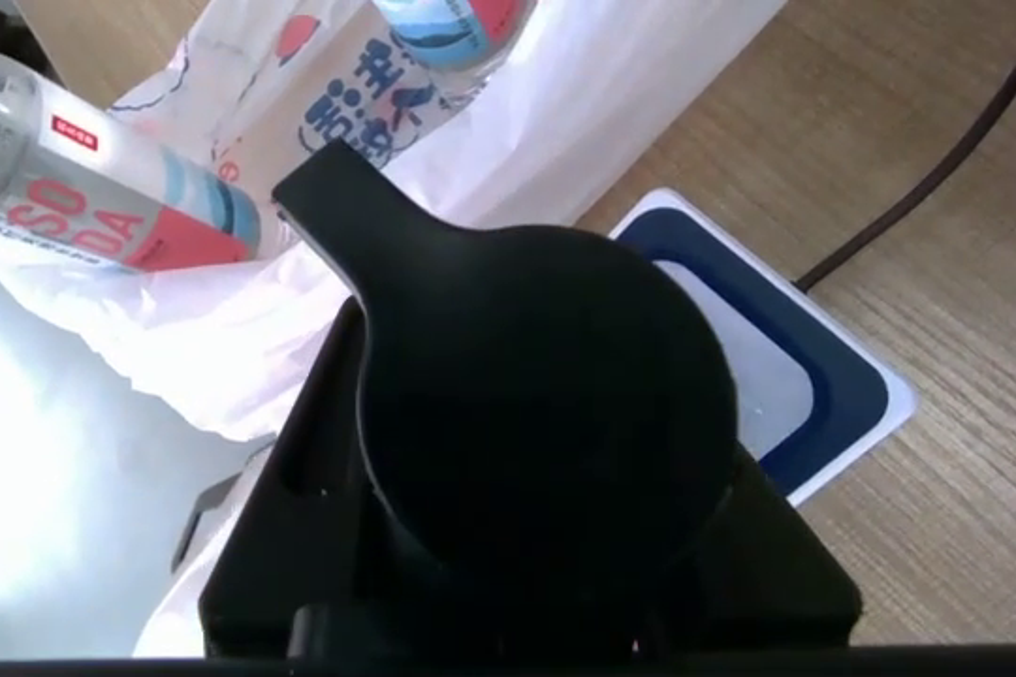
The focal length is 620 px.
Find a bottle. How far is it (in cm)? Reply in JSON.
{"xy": [17, 162], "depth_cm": 19.1}
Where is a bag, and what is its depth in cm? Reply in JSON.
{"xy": [288, 72], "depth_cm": 31.1}
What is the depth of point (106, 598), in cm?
140.2
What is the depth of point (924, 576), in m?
0.195
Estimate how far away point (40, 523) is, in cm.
153.9
